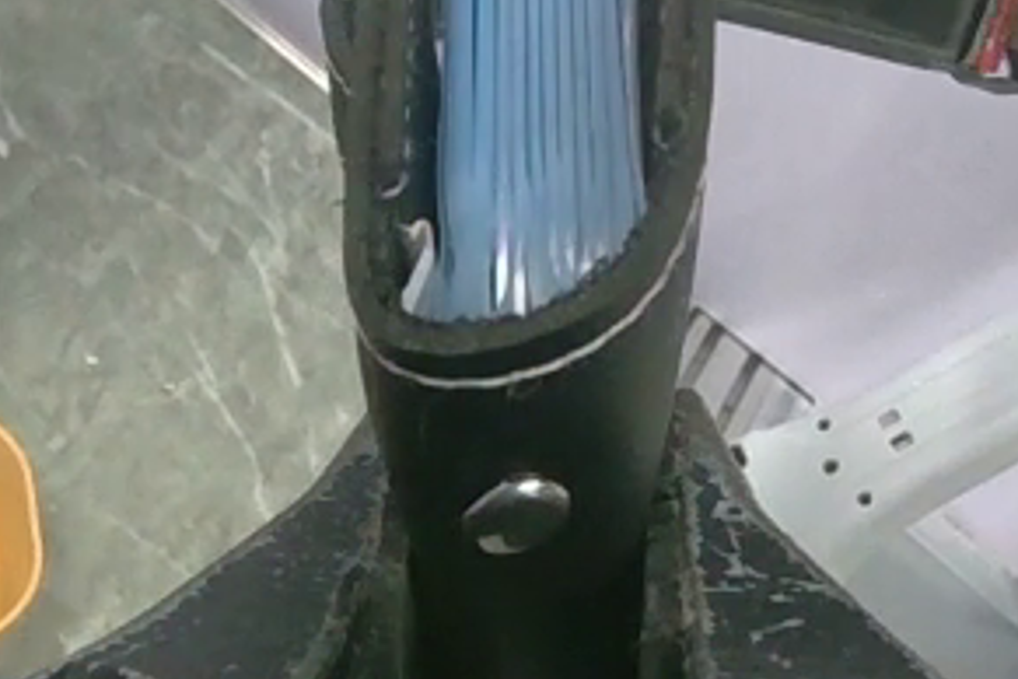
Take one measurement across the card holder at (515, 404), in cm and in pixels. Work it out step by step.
True size ≈ 1.9 cm
Edge pixels: (360, 330), (688, 310)
Size in pixels = √((688 − 360)² + (330 − 310)²) = 329 px
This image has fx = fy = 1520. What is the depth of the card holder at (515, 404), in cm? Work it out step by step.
Distance from the camera = focal length × true size / size in pixels = 1520 × 1.9 / 329 = 8.8 cm
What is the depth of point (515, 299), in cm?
8.4
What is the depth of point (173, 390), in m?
0.68
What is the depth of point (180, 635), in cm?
8.3
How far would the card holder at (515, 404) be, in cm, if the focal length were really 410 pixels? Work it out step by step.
Distance from the camera = focal length × true size / size in pixels = 410 × 1.9 / 329 = 2.4 cm
